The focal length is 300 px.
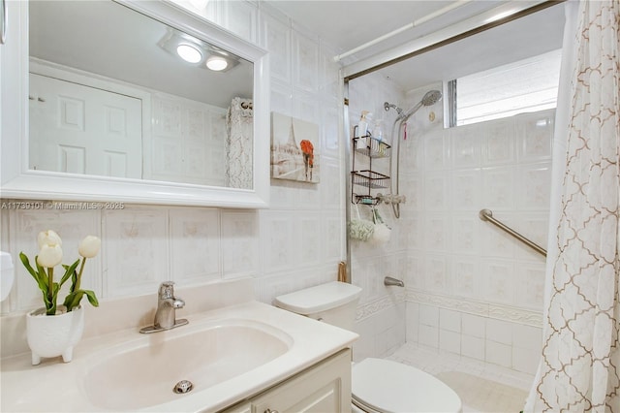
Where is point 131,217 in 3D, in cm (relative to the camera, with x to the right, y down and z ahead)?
(-55, 3, 92)

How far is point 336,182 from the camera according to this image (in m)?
1.68

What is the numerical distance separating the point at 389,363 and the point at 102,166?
1.43 metres

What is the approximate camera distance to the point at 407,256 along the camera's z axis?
232 centimetres

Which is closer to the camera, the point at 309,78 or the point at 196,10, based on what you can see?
the point at 196,10

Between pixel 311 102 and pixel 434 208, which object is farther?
pixel 434 208

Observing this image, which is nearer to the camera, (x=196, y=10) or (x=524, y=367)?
(x=196, y=10)

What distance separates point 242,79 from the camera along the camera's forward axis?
1195 millimetres

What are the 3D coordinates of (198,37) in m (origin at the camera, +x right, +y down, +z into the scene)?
(-0.39, -0.59, 1.06)

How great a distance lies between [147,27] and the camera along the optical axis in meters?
0.95

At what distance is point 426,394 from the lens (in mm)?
1208

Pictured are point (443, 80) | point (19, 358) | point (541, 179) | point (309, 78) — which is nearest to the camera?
point (19, 358)

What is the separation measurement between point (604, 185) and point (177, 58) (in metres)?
1.41

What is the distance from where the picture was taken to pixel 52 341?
0.68m

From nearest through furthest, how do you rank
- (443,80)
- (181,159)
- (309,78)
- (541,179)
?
(181,159), (309,78), (541,179), (443,80)

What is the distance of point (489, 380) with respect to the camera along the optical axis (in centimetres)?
185

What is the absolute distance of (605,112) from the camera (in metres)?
0.91

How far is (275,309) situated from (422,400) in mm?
677

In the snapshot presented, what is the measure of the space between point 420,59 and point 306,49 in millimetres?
821

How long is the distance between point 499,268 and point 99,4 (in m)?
2.33

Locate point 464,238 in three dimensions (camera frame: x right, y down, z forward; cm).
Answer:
(107, 22, 208)

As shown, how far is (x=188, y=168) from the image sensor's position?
1034 millimetres

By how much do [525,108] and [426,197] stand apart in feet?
2.70
